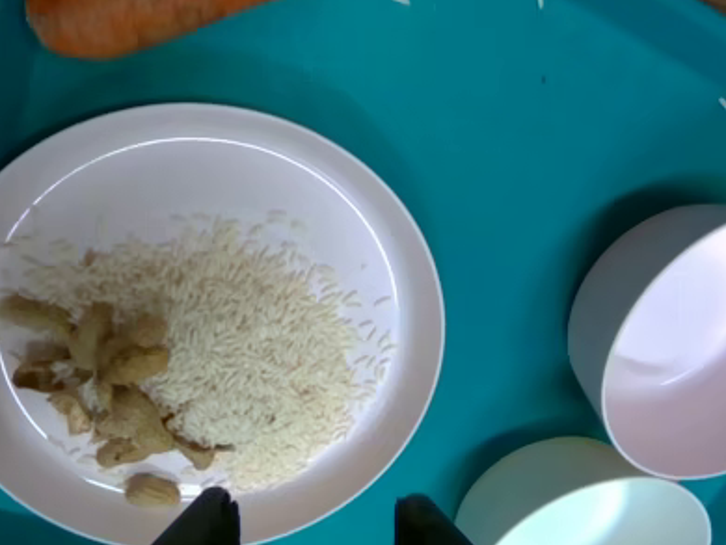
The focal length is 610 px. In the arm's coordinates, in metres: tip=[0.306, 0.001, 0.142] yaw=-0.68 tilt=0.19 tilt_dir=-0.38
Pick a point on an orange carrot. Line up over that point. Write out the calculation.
Orange carrot: pixel (103, 12)
Where the gripper would land: (247, 248)
Gap right in the picture: about -0.039 m
Gap up in the picture: about 0.077 m
Picture right, in the arm's axes = (cos(yaw), sin(yaw)) = (cos(-0.68), sin(-0.68)) = (0.778, -0.629)
Picture up, in the arm's axes = (-sin(yaw), cos(yaw)) = (0.629, 0.778)
Move = gap right * picture right + gap up * picture up = -0.039 * (0.778, -0.629) + 0.077 * (0.629, 0.778) = (0.018, 0.084) m
Target = tip + move = (0.306, 0.001) + (0.018, 0.084) = (0.324, 0.085) m
Length of the move = sqrt(0.018^2 + 0.084^2) = 0.086 m
Lined up before moving (within 0.02 m)? 0.086 >= 0.02, so no
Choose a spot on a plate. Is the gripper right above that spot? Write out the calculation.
Plate: pixel (153, 172)
Where the gripper would land: (247, 248)
Gap right in the picture: about -0.031 m
Gap up in the picture: about 0.029 m
Picture right, in the arm's axes = (cos(yaw), sin(yaw)) = (cos(-0.68), sin(-0.68)) = (0.778, -0.629)
Picture up, in the arm's axes = (-sin(yaw), cos(yaw)) = (0.629, 0.778)
Move = gap right * picture right + gap up * picture up = -0.031 * (0.778, -0.629) + 0.029 * (0.629, 0.778) = (-0.006, 0.042) m
Target = tip + move = (0.306, 0.001) + (-0.006, 0.042) = (0.300, 0.043) m
Length of the move = sqrt((-0.006)^2 + 0.042^2) = 0.042 m
Lined up (within 0.02 m)? 0.042 >= 0.02, so no
